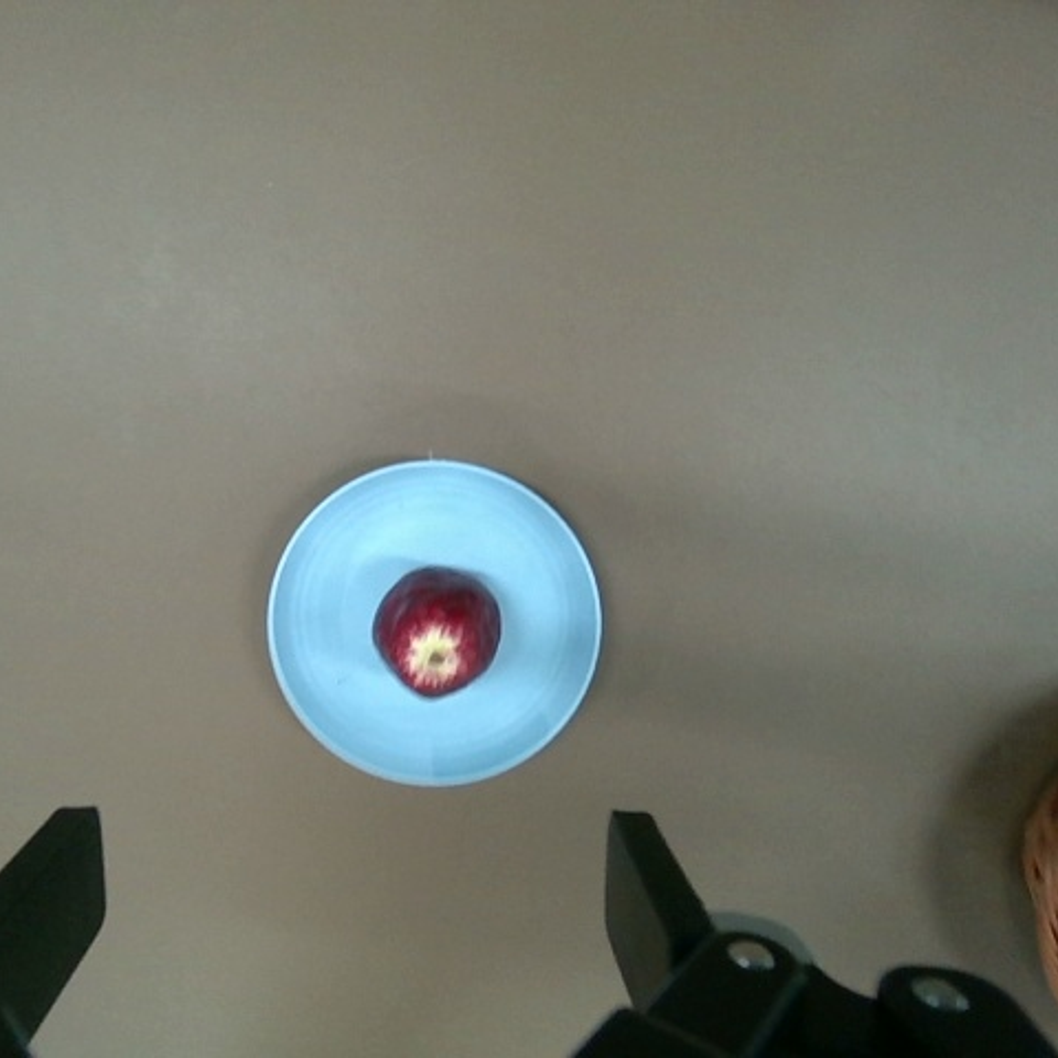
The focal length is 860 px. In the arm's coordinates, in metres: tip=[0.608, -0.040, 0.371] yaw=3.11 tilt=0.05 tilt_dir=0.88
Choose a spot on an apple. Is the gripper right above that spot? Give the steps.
Apple: pixel (437, 631)
Spot straight below the gripper: (407, 573)
Error right in the image ≈ 0.017 m
Error up in the image ≈ -0.024 m
Image right, in the arm's axes = (cos(yaw), sin(yaw)) = (cos(3.11), sin(3.11)) = (-1.000, 0.032)
Image up, in the arm's axes = (-sin(yaw), cos(yaw)) = (-0.032, -1.000)
Move = error right · image right + error up · image up = 0.017 · (-1.000, 0.032) + (-0.024) · (-0.032, -1.000) = (-0.016, 0.025) m
Target = tip + move = (0.608, -0.040) + (-0.016, 0.025) = (0.592, -0.015) m
Distance to move = √((-0.016)² + 0.025²) = 0.030 m
Lined up (within 0.02 m)? 0.030 ≥ 0.02, so no
